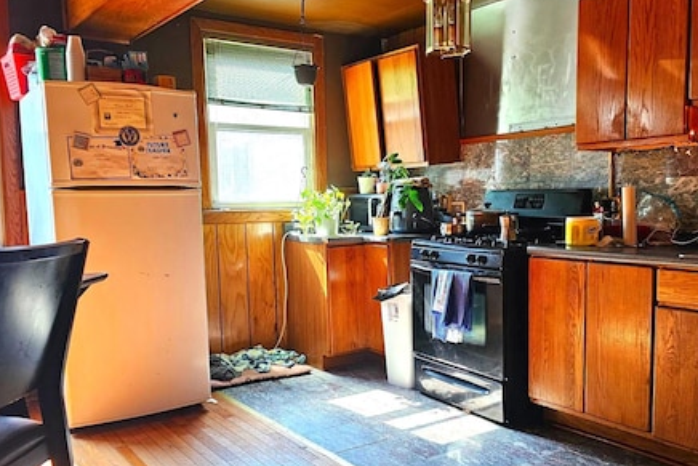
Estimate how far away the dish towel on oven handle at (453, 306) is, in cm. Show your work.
Edges: (453, 270), (449, 342)
Real size ~ 37.6 cm
Apparent size = sqrt((453 - 449)**2 + (342 - 270)**2) = 72 px
Focal length ~ 670 px
Depth = focal length * real size / apparent size = 670 * 37.6 / 72 = 349.9 cm
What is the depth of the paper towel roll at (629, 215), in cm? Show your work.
Edges: (628, 184), (629, 247)
Real size ~ 29.5 cm
Apparent size = sqrt((629 - 628)**2 + (247 - 184)**2) = 63 px
Depth = focal length * real size / apparent size = 670 * 29.5 / 63 = 313.7 cm
